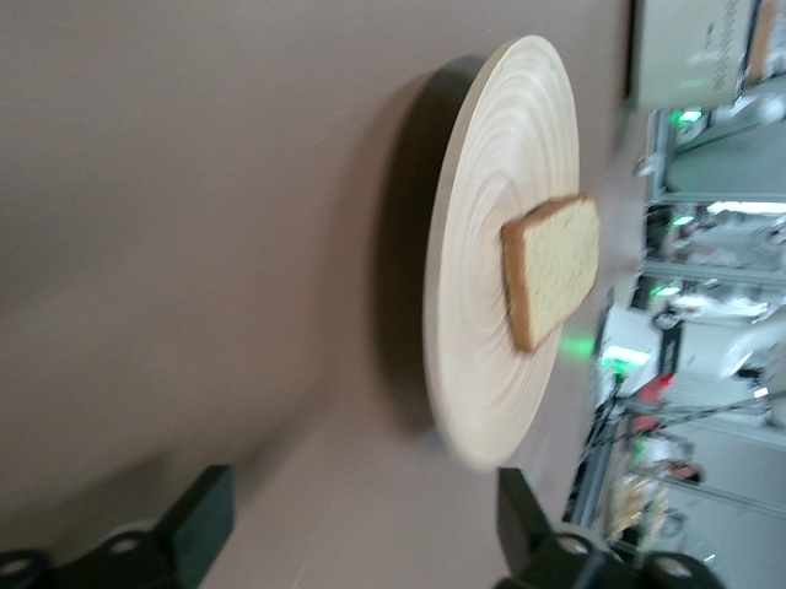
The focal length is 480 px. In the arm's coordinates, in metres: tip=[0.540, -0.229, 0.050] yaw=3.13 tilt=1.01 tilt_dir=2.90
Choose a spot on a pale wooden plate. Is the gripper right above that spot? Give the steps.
Pale wooden plate: pixel (511, 156)
Going straight down, the gripper lands at: (258, 435)
Gap right in the image ~ 0.221 m
Gap up in the image ~ 0.109 m
Image right, in the arm's axes = (cos(yaw), sin(yaw)) = (cos(3.13), sin(3.13)) = (-1.000, 0.012)
Image up, in the arm's axes = (-sin(yaw), cos(yaw)) = (-0.012, -1.000)
Move = gap right * image right + gap up * image up = 0.221 * (-1.000, 0.012) + 0.109 * (-0.012, -1.000) = (-0.222, -0.106) m
Goal = tip + move = (0.540, -0.229) + (-0.222, -0.106) = (0.318, -0.335) m
Length of the move = sqrt((-0.222)**2 + (-0.106)**2) = 0.246 m
Lined up (within 0.02 m)? 0.246 >= 0.02, so no
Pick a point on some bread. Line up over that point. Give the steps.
Bread: pixel (549, 244)
Going straight down, the gripper lands at: (258, 435)
Gap right in the image ~ 0.265 m
Gap up in the image ~ 0.041 m
Image right, in the arm's axes = (cos(yaw), sin(yaw)) = (cos(3.13), sin(3.13)) = (-1.000, 0.012)
Image up, in the arm's axes = (-sin(yaw), cos(yaw)) = (-0.012, -1.000)
Move = gap right * image right + gap up * image up = 0.265 * (-1.000, 0.012) + 0.041 * (-0.012, -1.000) = (-0.265, -0.038) m
Goal = tip + move = (0.540, -0.229) + (-0.265, -0.038) = (0.275, -0.267) m
Length of the move = sqrt((-0.265)**2 + (-0.038)**2) = 0.268 m
Lined up already (within 0.02 m)? 0.268 >= 0.02, so no
